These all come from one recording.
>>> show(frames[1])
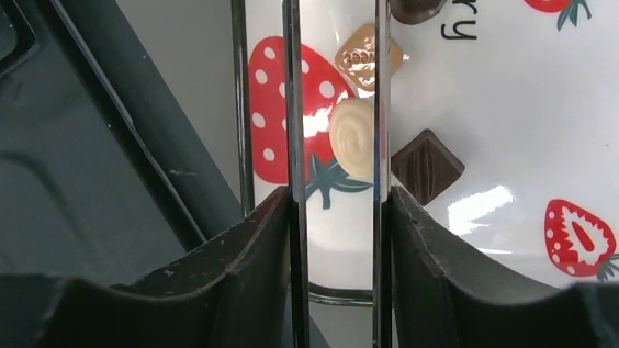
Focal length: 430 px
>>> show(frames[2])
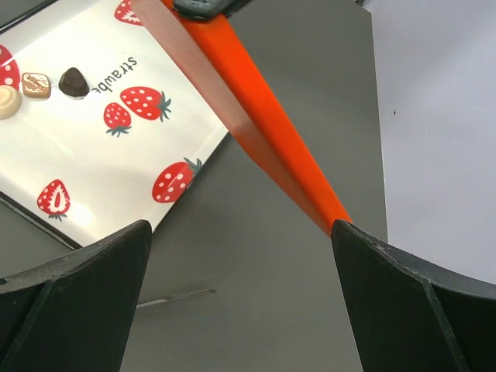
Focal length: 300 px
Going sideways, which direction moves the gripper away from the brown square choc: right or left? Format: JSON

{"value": "right"}

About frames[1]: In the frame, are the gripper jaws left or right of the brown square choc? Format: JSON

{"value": "left"}

